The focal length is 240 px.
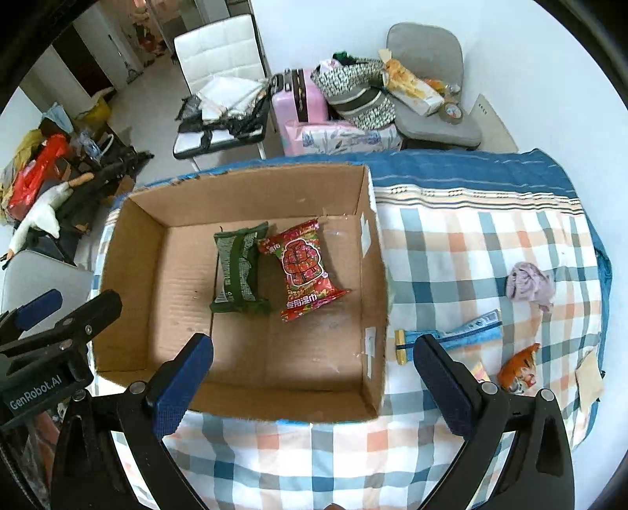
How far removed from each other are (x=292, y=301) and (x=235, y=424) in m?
0.18

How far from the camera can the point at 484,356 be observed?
0.26 m

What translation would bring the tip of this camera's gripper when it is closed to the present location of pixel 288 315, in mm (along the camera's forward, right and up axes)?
(146, -29, -21)

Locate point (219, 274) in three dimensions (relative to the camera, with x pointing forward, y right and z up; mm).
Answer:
(329, -133, -12)

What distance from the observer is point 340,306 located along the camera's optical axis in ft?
0.99

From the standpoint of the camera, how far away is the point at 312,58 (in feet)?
2.72

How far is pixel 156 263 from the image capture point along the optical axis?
1.114 ft

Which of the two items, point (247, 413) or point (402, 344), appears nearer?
point (247, 413)

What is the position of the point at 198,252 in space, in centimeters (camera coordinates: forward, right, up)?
(34.0, -17.4, 2.0)

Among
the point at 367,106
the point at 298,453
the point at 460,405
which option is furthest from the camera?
the point at 367,106

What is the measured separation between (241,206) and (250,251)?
68 mm

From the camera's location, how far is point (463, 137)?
0.76 m

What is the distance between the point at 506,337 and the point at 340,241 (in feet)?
0.97

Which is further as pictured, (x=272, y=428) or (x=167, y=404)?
(x=272, y=428)

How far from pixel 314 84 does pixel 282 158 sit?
686 millimetres

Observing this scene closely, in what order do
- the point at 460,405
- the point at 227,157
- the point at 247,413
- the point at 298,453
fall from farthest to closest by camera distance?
the point at 227,157, the point at 298,453, the point at 247,413, the point at 460,405

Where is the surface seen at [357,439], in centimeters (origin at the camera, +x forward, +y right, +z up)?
(24.8, 5.8, -22.3)

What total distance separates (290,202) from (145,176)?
1.74 metres

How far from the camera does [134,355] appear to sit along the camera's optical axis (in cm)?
26.7

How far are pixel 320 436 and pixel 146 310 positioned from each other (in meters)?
0.31

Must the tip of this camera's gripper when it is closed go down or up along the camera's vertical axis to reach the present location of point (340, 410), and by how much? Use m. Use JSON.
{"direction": "down", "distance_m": 0.096}

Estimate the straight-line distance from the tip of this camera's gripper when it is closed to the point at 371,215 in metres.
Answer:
0.15

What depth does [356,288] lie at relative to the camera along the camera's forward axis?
30.4 centimetres

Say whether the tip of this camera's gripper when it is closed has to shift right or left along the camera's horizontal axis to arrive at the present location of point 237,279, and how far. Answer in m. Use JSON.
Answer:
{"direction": "left", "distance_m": 0.088}

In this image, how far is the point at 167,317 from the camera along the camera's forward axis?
31.2 cm

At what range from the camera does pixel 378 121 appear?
834 mm

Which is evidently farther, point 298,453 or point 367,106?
point 367,106
